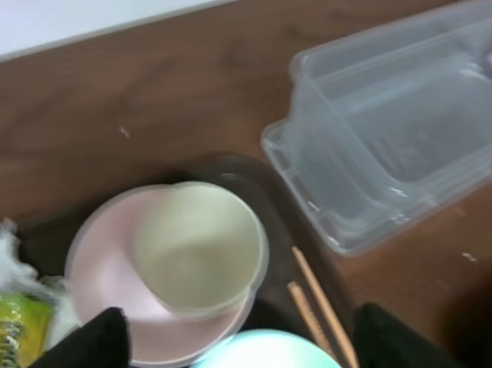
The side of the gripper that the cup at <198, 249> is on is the left.
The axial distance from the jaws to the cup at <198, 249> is 12.1 centimetres.
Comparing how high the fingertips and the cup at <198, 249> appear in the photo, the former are lower.
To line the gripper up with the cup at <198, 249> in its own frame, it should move 2.2 centimetres to the left and 6.1 centimetres down.
